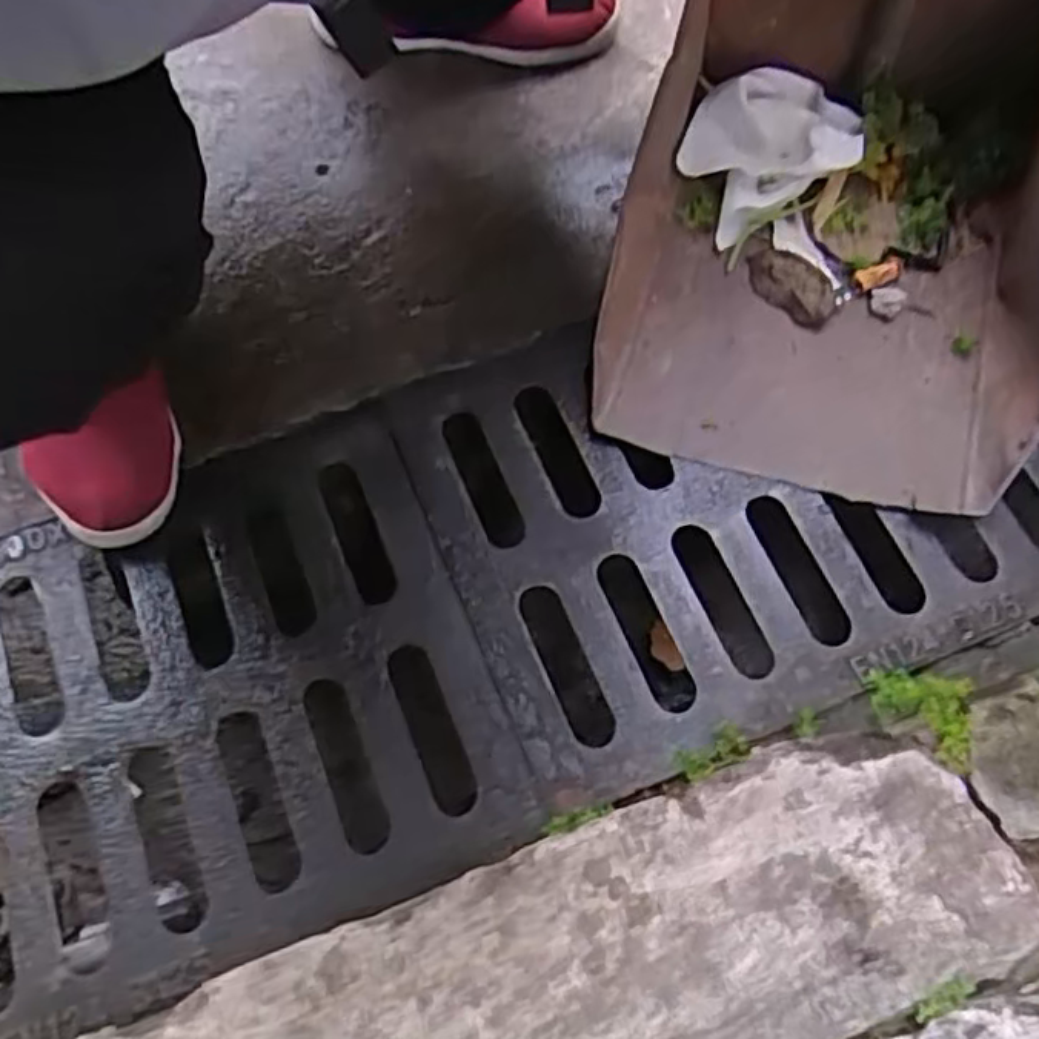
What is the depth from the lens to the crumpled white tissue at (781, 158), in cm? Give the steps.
Opposite edges: (715, 236), (864, 136)
Actual size across the view ≈ 12.6 cm
Size in pixels = sqrt((864 - 715)^2 + (236 - 136)^2) = 179 px
Focal length ≈ 920 px
Depth = focal length * actual size / size in pixels = 920 * 12.6 / 179 = 64.8 cm
